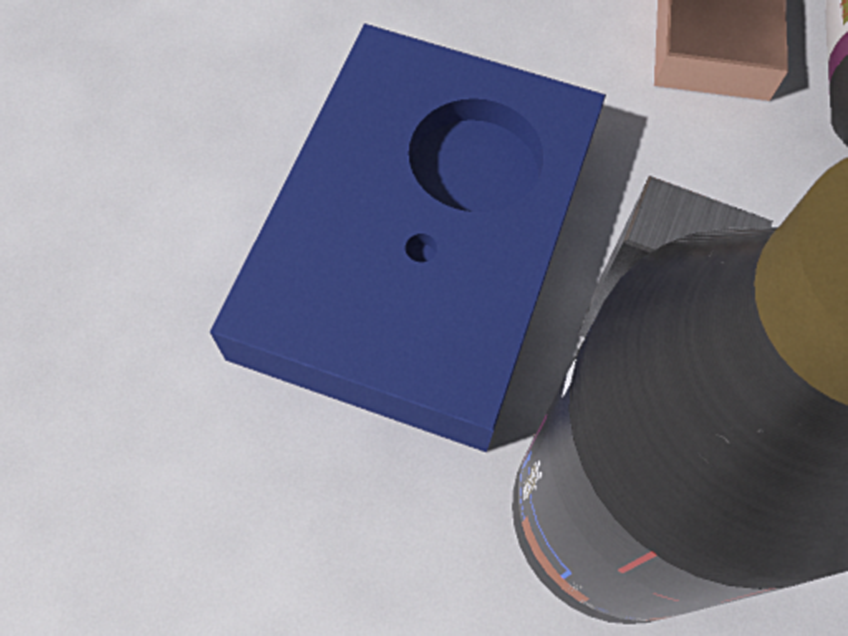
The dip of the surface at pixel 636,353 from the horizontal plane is 60 deg.
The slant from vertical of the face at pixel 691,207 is 90 deg.
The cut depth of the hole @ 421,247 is 0.6 cm.
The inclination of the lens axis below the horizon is 66 deg.
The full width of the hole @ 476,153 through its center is 4.1 cm.
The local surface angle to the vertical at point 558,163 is 90 deg.
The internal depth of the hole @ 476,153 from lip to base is 1.1 cm.
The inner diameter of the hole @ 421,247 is 0.9 cm.
